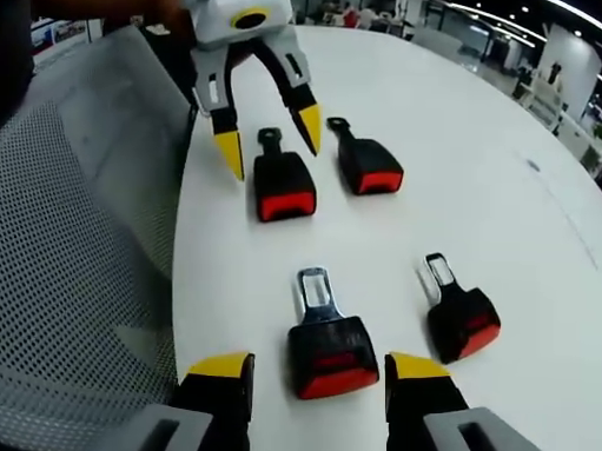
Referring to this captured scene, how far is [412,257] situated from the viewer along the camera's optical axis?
20.7 cm

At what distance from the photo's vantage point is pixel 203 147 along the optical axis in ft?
0.96

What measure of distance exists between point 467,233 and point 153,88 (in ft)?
1.45

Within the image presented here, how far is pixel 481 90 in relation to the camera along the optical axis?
2.228ft

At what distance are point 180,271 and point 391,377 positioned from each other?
0.17m

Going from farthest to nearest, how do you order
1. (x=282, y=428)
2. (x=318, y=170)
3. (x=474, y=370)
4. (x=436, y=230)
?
(x=318, y=170)
(x=436, y=230)
(x=474, y=370)
(x=282, y=428)

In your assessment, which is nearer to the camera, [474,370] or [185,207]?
[474,370]

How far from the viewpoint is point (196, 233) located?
0.21 m

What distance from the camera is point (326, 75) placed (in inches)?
19.35

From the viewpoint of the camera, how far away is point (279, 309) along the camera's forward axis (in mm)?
174

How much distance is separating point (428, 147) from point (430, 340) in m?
0.28

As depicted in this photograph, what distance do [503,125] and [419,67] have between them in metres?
0.38

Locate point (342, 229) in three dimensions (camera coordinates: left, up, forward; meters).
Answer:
(-0.037, -0.003, 0.222)

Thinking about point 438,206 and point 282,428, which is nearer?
point 282,428

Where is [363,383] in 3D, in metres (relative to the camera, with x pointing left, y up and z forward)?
(-0.038, -0.097, 0.129)

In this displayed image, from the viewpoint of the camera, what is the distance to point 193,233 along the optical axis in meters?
0.21

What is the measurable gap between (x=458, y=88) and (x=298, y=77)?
2.315 feet

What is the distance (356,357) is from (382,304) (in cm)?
5.9

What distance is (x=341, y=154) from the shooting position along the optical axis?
0.27 m

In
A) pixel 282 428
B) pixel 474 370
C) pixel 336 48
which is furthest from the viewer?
pixel 336 48

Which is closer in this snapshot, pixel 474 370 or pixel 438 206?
pixel 474 370

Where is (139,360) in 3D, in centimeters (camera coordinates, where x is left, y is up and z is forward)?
(11.7, -9.5, 13.3)

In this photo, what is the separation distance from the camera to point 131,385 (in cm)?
11.4
